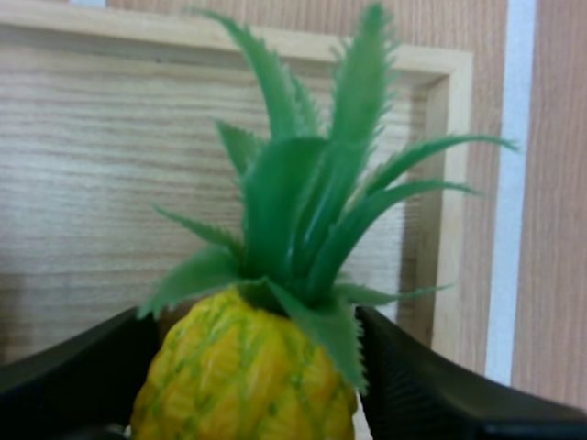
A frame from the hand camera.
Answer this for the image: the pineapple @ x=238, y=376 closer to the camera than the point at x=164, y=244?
Yes

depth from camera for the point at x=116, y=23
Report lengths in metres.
Approx. 0.102 m

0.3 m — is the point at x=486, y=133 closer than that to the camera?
Yes

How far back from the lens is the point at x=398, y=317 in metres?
Approx. 0.133 m

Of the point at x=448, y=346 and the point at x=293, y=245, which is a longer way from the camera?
The point at x=448, y=346

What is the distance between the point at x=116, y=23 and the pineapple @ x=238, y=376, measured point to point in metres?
Approx. 0.103 m

